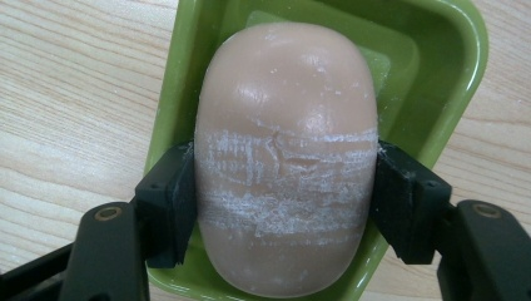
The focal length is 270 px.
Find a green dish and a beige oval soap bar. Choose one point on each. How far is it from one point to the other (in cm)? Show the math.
Green dish: pixel (418, 38), depth ≈ 9.3 cm
Beige oval soap bar: pixel (286, 134), depth ≈ 7.1 cm
Offset across the image ≈ 5.9 cm
Depth offset = 9.3 - 7.1 = 2.2 cm
Total distance = sqrt(offset across the image^2 + depth offset^2) = sqrt(5.9^2 + 2.2^2) = 6.3 cm
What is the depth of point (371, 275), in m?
0.110
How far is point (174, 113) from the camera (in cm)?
7.7
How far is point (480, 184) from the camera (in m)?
0.130
